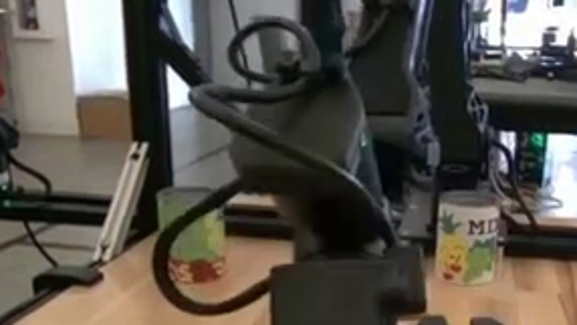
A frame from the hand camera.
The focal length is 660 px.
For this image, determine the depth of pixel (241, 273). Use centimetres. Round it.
68 cm
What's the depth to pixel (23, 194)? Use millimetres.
886 mm
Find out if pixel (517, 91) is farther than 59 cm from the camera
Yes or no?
yes
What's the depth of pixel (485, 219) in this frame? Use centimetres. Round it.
63 cm
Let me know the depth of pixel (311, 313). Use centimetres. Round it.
28 cm
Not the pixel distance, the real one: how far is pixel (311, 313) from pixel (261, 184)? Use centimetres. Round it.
6 cm
